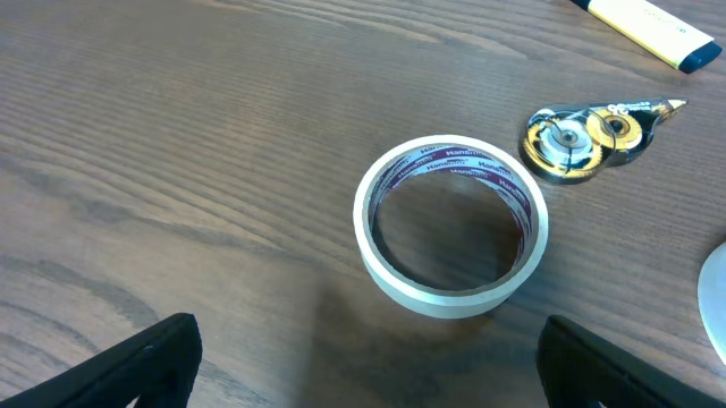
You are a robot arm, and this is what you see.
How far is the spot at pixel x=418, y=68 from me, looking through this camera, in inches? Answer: It's about 10.0 inches away.
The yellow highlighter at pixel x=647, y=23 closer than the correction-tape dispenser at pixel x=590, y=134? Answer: no
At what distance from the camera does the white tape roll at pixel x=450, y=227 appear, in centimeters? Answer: I'd estimate 19.6 centimeters.
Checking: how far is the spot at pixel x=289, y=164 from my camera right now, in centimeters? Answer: I'd estimate 22.5 centimeters.
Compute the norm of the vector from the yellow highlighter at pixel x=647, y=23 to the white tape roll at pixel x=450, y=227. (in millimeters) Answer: My estimate is 197 millimeters.
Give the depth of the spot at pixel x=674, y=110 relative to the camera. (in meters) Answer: Estimated at 0.210 meters.
